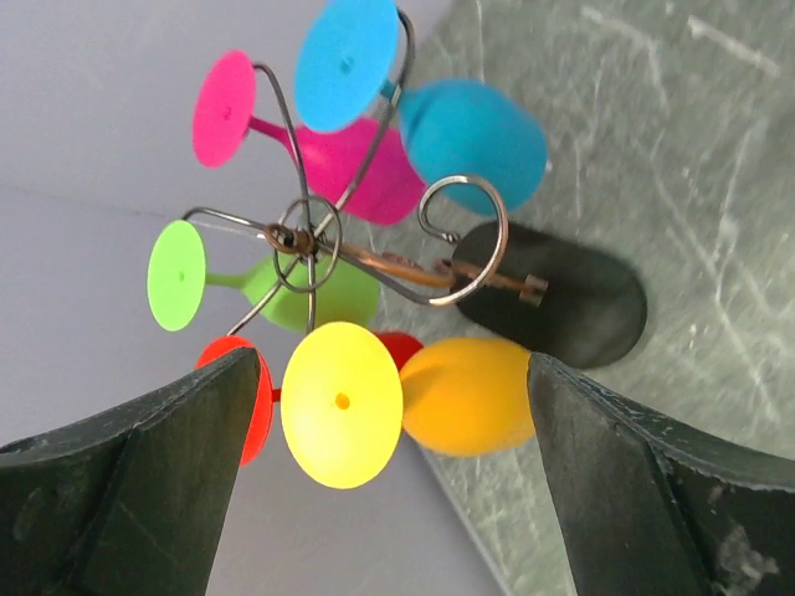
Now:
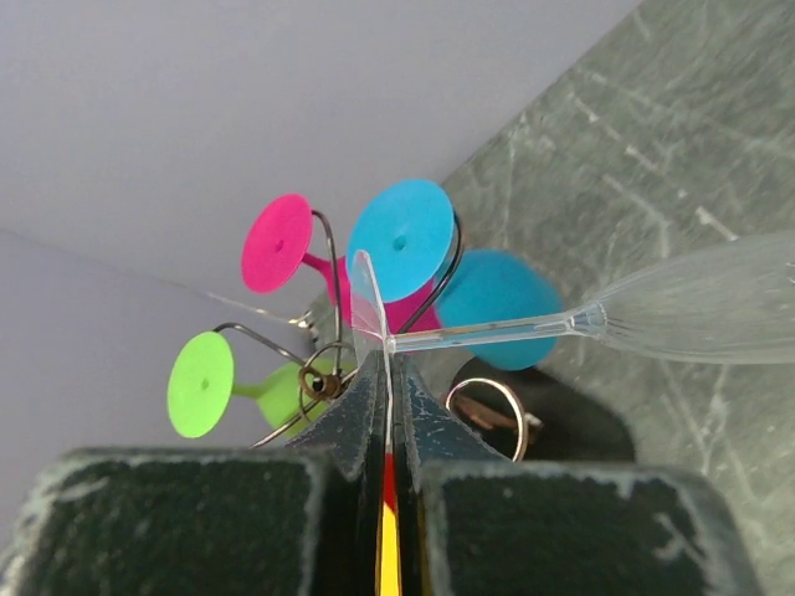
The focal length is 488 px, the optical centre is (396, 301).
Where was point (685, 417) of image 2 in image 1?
[693, 247]
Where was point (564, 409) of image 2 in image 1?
[567, 263]
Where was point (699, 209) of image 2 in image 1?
[690, 19]
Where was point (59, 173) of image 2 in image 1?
out of view
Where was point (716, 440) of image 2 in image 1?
[727, 262]
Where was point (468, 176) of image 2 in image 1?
[437, 46]
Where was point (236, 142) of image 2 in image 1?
[176, 39]
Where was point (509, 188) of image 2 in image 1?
[482, 48]
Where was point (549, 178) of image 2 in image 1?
[522, 26]
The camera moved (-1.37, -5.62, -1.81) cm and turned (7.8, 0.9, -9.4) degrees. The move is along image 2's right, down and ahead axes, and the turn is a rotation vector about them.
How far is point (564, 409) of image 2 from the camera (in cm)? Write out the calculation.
Match in image 1: (567, 263)
Lens distortion: small
Corrected for the turn = (567, 263) rotated by (-7.8, -0.9, 9.4) degrees = (557, 357)
Disparity in y = 357 - 409 = -52 px
Pixels from centre = 357 - 301 = 56 px
Depth = (focal length * move down - pixels from centre * move ahead) / disparity = (488 * (-5.62) - 56 * (-1.81)) / (-52) = (-2742.56 - (-101.36)) / (-52) = -2641.2 / (-52) = 50.8 cm
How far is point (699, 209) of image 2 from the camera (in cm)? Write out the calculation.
Match in image 1: (690, 19)
Lens distortion: small
Corrected for the turn = (690, 19) rotated by (-7.8, -0.9, 9.4) degrees = (697, 150)
Disparity in y = 150 - 209 = -59 px
Pixels from centre = 150 - 301 = -151 px
Depth = (focal length * move down - pixels from centre * move ahead) / disparity = (488 * (-5.62) - (-151) * (-1.81)) / (-59) = (-2742.56 - 273.31) / (-59) = -3015.87 / (-59) = 51.1 cm
